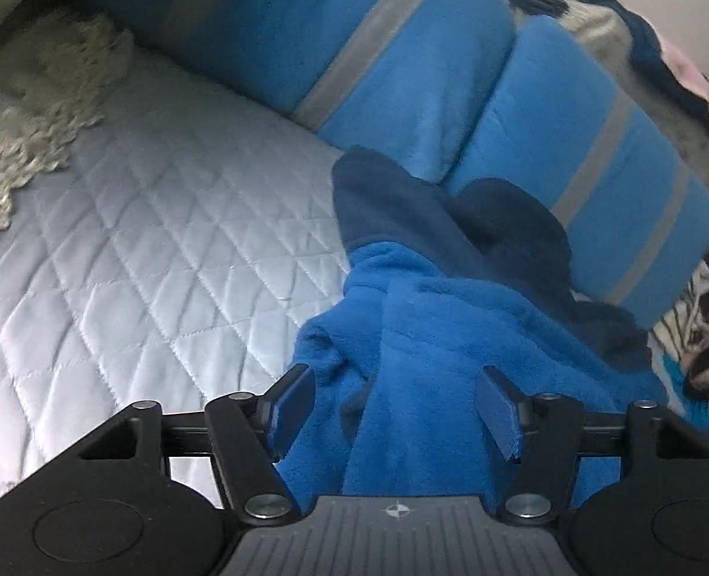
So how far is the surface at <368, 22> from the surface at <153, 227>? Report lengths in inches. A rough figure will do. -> 13 in
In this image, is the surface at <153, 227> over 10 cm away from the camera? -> yes
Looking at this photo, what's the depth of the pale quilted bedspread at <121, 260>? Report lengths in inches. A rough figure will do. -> Around 9 in.
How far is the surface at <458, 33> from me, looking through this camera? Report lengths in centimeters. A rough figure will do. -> 46 cm from the camera.
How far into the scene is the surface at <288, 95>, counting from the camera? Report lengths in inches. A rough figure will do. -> Depth: 18 in.
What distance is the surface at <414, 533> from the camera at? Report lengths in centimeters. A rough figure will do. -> Depth: 5 cm.
